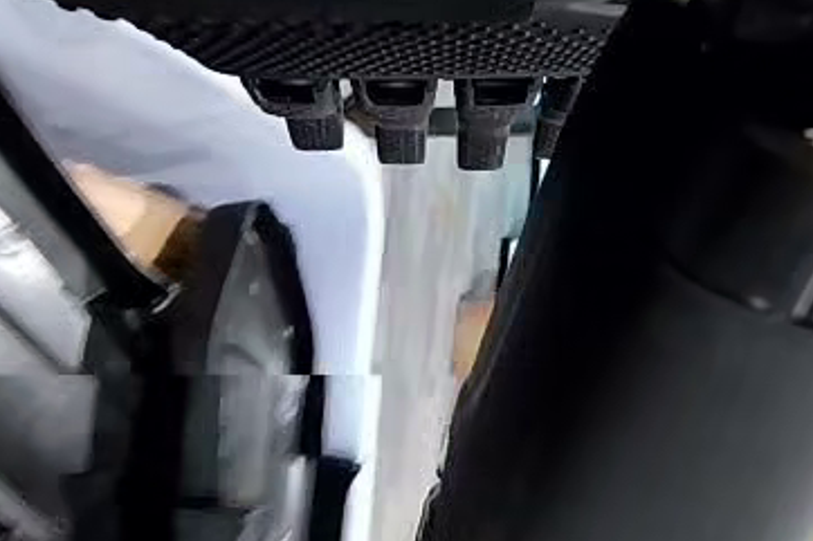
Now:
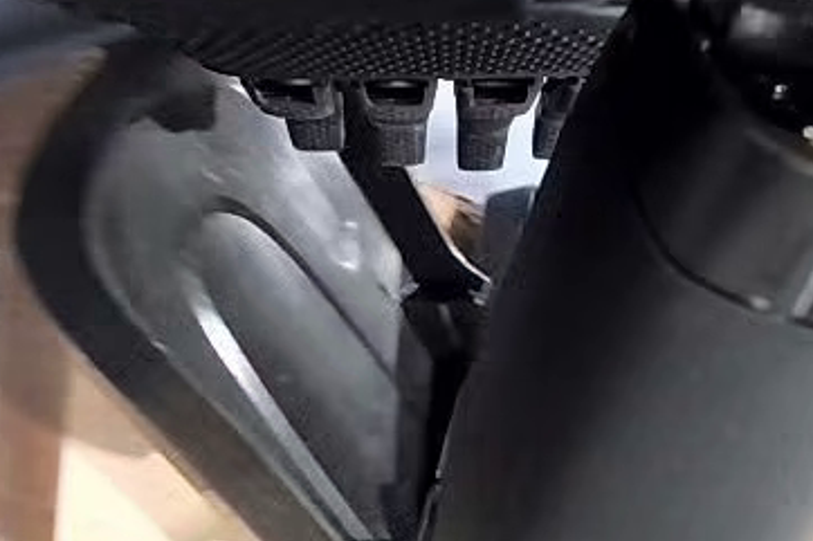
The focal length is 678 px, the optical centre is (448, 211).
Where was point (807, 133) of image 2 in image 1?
on the gripper
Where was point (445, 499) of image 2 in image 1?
on the gripper
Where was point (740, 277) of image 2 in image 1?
on the gripper
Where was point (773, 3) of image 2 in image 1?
on the gripper
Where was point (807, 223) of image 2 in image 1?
on the gripper
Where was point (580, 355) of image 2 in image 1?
on the gripper
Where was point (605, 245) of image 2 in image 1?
on the gripper
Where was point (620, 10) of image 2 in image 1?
on the gripper
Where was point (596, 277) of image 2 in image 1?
on the gripper
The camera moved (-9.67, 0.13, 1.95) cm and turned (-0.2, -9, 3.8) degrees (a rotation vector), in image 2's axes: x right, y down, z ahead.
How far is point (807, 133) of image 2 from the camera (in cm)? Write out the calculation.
Same point in image 1: it moves with the camera, so can't triangulate
Depth by eye ≈ 5.3 cm
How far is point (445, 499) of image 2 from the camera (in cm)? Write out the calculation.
Same point in image 1: it moves with the camera, so can't triangulate
Depth by eye ≈ 8.3 cm
